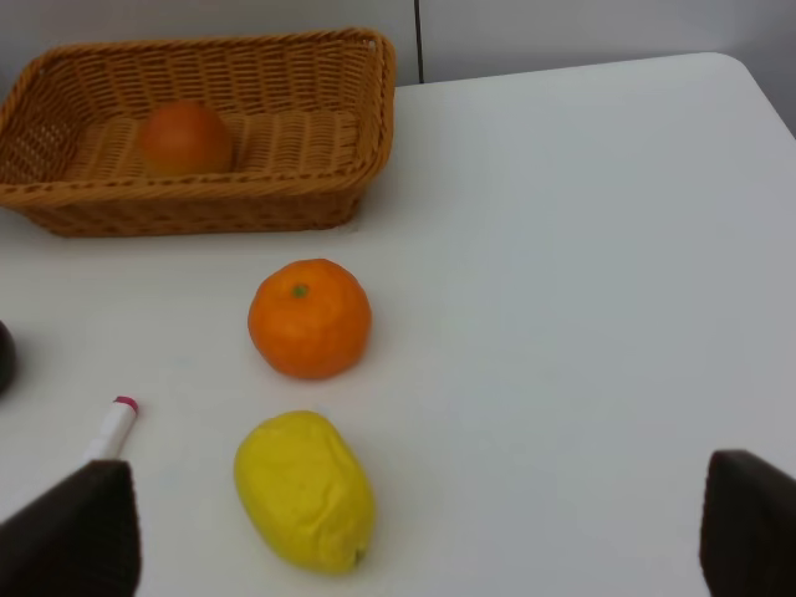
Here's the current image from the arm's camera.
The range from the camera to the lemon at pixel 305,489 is 34.6 cm.
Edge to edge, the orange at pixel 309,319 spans 6.9 cm.
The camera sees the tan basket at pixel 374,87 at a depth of 56.9 cm.
